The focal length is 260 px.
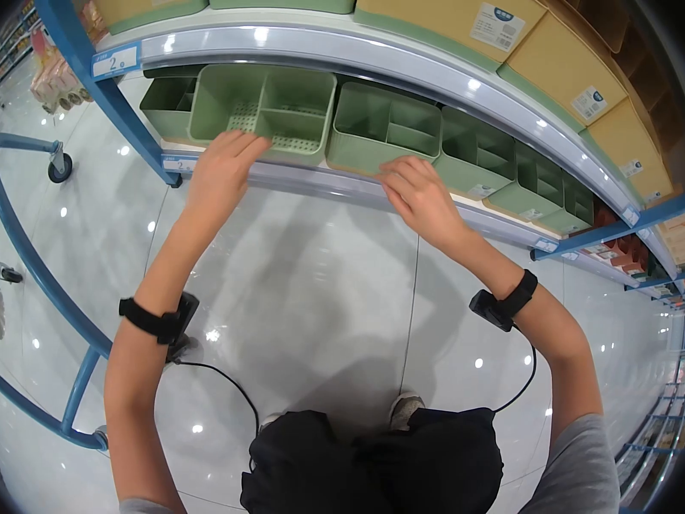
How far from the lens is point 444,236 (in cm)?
28.5

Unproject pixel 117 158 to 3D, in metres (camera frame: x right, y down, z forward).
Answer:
(-0.618, -0.275, 0.488)

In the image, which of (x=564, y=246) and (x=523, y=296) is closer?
(x=523, y=296)

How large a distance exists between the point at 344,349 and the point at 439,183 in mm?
371

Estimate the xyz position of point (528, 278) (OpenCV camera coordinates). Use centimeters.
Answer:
(22.0, 2.5, 25.5)

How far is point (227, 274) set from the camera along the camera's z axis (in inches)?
19.79

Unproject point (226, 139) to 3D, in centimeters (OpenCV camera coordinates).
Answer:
(-11.6, -11.9, 22.8)

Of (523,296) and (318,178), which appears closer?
(523,296)

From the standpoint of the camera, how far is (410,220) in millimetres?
302

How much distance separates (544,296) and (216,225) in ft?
1.220

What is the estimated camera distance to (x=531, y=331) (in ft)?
0.810

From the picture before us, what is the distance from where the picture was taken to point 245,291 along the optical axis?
1.645ft

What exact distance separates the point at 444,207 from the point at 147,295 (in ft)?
1.092

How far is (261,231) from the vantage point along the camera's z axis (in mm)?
532

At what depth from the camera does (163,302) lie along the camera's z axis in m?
0.214

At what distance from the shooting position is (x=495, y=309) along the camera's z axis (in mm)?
289

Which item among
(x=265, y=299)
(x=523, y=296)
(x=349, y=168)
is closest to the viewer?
(x=523, y=296)

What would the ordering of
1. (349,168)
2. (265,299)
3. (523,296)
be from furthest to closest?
(265,299) → (349,168) → (523,296)

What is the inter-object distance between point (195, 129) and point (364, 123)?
289 mm

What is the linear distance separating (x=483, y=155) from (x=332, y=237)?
35.1 centimetres

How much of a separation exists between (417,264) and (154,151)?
23.69 inches

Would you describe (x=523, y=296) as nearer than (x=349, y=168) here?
Yes

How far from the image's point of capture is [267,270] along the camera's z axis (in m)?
0.518
